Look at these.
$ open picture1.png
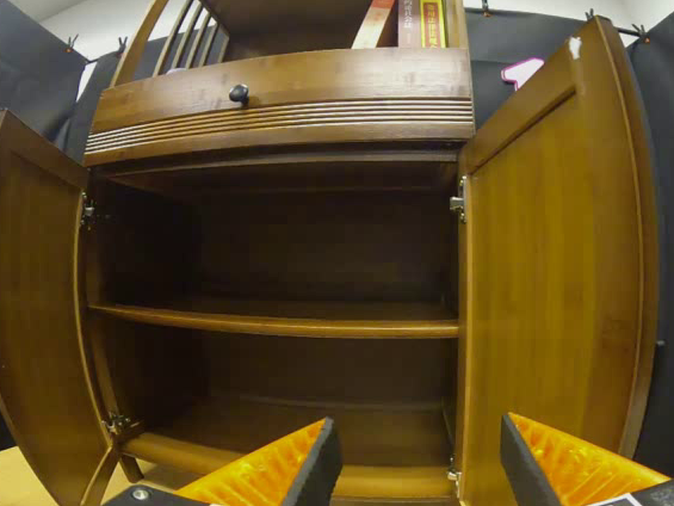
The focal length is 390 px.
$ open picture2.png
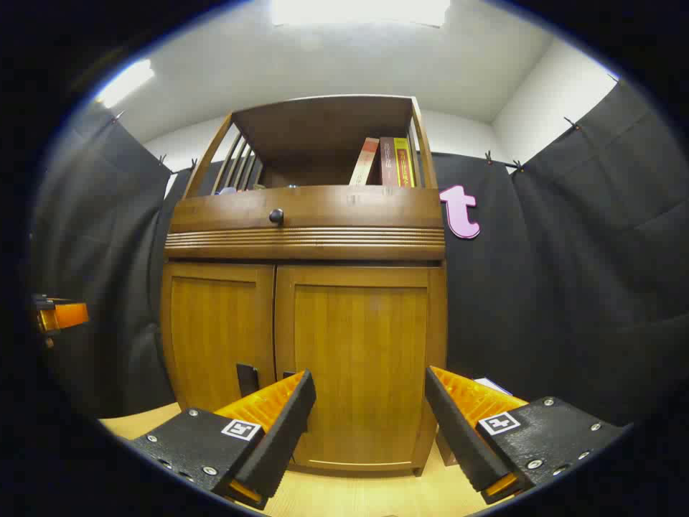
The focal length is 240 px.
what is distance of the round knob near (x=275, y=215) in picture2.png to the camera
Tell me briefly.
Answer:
369 mm, roughly.
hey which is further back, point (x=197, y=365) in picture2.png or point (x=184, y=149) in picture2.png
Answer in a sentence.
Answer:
The more distant is point (x=184, y=149) in picture2.png.
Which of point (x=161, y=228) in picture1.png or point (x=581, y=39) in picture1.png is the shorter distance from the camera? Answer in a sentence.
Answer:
It's point (x=581, y=39) in picture1.png.
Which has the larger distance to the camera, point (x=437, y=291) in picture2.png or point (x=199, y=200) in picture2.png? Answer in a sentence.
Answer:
The farther one is point (x=199, y=200) in picture2.png.
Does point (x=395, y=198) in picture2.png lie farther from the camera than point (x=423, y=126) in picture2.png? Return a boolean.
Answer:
false
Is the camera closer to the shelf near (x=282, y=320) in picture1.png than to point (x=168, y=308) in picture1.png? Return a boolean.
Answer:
true
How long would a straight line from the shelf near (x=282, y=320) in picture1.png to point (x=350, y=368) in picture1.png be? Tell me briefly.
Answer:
About 432 mm, straight-line.
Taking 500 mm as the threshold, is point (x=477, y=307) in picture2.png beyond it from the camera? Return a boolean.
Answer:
true
